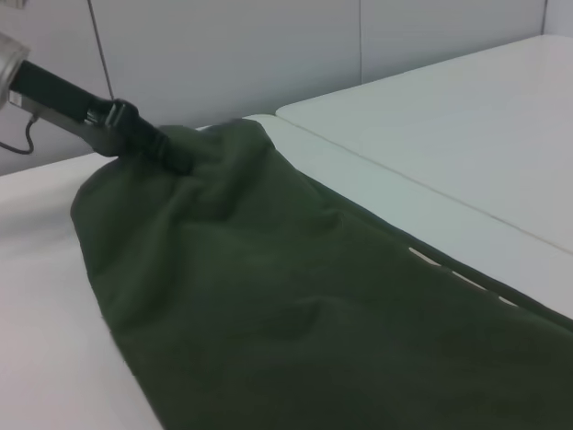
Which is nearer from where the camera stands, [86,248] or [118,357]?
[118,357]

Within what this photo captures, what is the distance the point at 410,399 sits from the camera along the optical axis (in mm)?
302

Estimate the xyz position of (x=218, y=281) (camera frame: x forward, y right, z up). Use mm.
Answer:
(412, -50, -49)

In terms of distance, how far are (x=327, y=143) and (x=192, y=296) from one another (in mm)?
323

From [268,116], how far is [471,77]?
317mm

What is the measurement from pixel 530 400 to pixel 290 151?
41.8 centimetres

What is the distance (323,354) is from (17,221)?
0.372 m

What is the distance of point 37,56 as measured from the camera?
66.5 centimetres

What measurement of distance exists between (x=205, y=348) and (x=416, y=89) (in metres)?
0.587

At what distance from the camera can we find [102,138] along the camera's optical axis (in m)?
0.511

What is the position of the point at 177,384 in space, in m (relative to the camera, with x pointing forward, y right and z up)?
(0.331, -0.064, -0.100)

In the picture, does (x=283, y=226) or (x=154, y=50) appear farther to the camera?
(x=154, y=50)

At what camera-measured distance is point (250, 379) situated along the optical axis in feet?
1.071

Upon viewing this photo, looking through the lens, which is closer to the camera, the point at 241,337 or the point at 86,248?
the point at 241,337

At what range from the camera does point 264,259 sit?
434 mm

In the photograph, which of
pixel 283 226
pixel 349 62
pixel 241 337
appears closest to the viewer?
pixel 241 337

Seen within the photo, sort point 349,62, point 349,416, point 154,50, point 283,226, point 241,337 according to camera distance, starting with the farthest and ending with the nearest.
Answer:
point 349,62 > point 154,50 > point 283,226 > point 241,337 > point 349,416

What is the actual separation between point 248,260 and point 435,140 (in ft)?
1.023

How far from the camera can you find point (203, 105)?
78.1 cm

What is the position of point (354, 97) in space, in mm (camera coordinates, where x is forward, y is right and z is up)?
(819, 100, 173)

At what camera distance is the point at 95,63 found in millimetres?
695

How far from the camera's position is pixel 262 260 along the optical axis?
1.419ft

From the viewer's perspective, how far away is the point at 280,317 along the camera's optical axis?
0.371 metres
